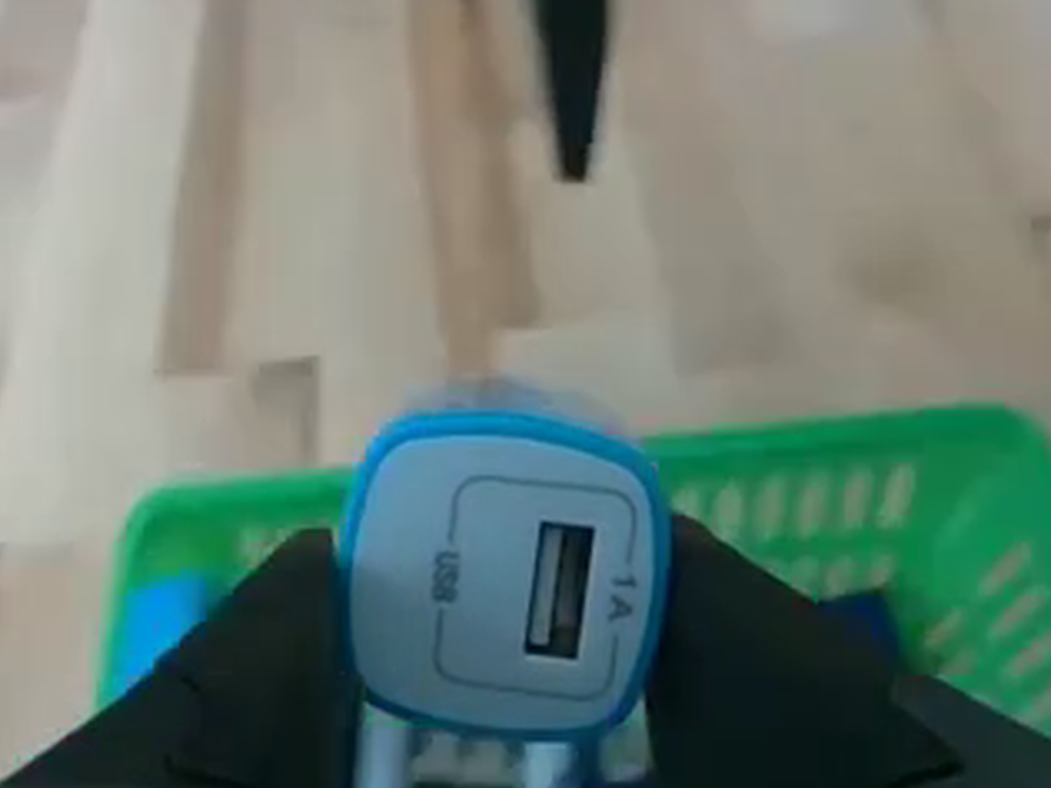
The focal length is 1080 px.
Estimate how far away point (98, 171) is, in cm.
33.1
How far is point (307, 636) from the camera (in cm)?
8.0
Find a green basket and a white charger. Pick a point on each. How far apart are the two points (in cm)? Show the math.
Green basket: at (912, 503), depth: about 18.3 cm
White charger: at (507, 533), depth: about 9.3 cm
Difference across the image: about 7.8 cm
Depth difference = 18.3 - 9.3 = 9.0 cm
Straight-line distance = sqrt(difference across the image^2 + depth difference^2) = sqrt(7.8^2 + 9.0^2) = 11.9 cm
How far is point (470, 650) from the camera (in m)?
0.095
